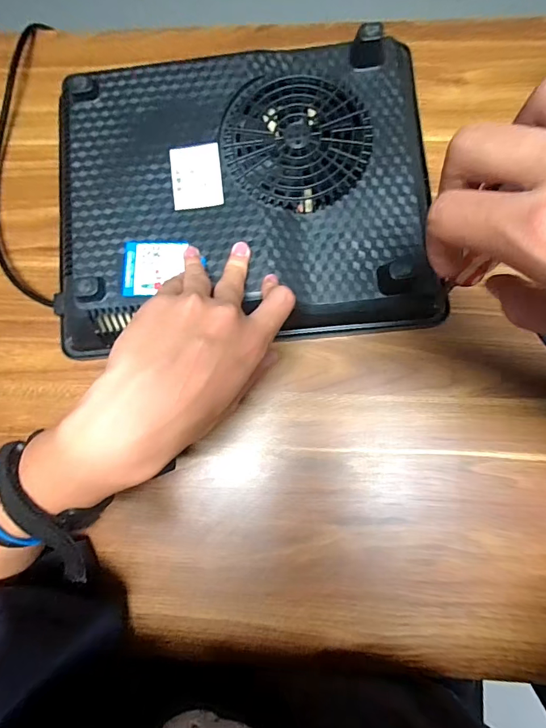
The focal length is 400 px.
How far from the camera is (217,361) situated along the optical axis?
232 millimetres

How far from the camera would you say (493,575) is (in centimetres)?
33.1

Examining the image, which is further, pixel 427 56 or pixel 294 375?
pixel 427 56

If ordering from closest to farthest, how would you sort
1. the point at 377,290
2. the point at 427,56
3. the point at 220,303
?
the point at 220,303, the point at 377,290, the point at 427,56

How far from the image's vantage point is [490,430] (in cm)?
34.7

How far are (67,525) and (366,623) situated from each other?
0.808 feet

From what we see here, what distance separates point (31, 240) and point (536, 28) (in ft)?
1.813

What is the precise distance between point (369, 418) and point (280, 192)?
0.207 meters

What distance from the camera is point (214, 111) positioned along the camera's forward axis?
347mm

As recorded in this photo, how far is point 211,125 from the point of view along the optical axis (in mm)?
345

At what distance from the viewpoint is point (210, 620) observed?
1.110 ft

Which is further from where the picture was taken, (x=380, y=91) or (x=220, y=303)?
(x=380, y=91)

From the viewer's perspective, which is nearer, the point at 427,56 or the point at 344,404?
the point at 344,404

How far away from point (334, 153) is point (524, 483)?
0.318 m

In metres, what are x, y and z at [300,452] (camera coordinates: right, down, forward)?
(0.024, 0.078, 0.354)

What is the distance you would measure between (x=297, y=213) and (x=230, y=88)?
0.127 metres

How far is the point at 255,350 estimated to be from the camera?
0.249 meters

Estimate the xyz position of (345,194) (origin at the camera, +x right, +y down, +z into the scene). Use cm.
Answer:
(6.2, -14.4, 34.3)

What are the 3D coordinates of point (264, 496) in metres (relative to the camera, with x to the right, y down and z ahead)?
(-0.007, 0.115, 0.350)

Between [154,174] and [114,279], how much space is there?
96 mm

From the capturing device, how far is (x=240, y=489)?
35.0 centimetres

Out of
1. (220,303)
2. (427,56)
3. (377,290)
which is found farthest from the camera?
(427,56)

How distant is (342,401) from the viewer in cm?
35.5
